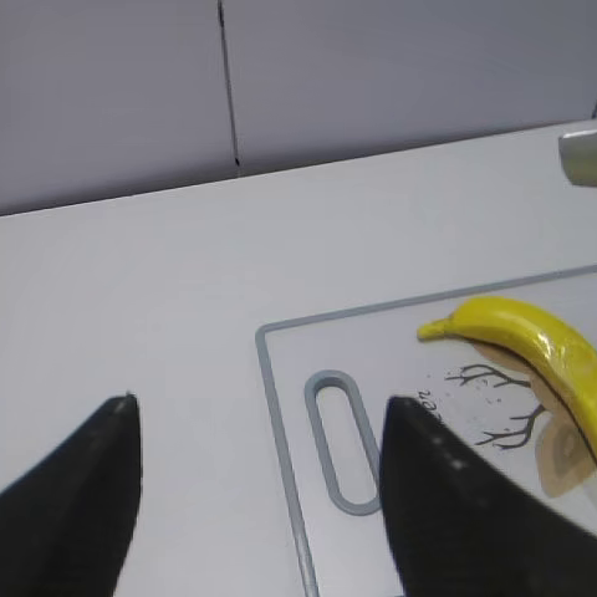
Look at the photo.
- the cutting board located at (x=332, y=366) less than 71 cm from the end effector fingertips
Return a boolean.
= True
- How much do the fingers need to go left or right to get in line with the plastic banana? (in centimeters) Number only. Positive means right.
= 21.9
- Looking down the gripper's axis, how far ahead of the tips is the plastic banana? (in centimeters) Number only.
= 25.6
